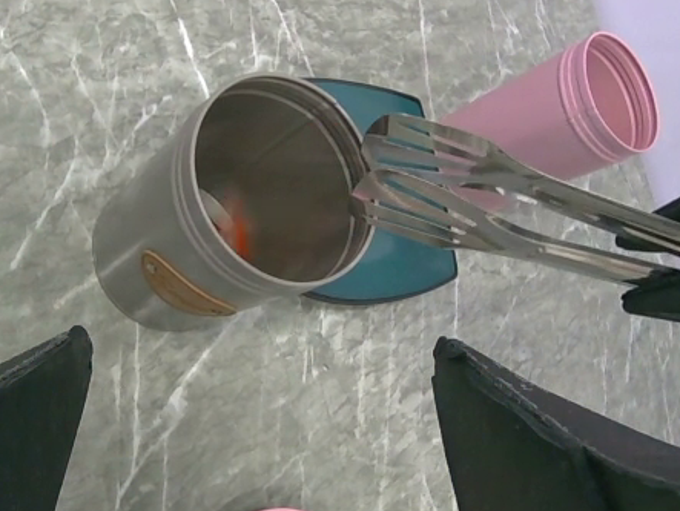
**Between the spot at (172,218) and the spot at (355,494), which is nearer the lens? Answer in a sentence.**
It looks like the spot at (172,218) is nearer.

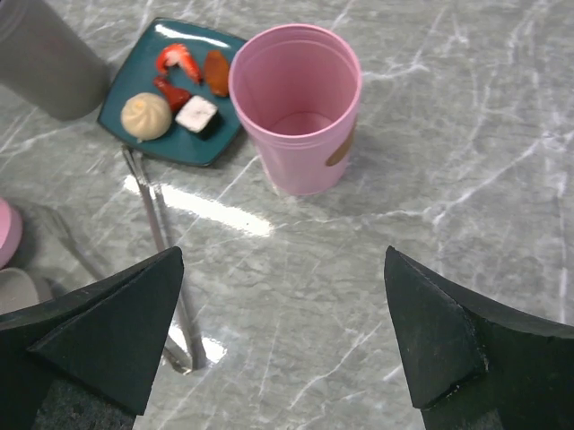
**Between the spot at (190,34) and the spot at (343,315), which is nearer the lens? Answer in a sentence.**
It looks like the spot at (343,315) is nearer.

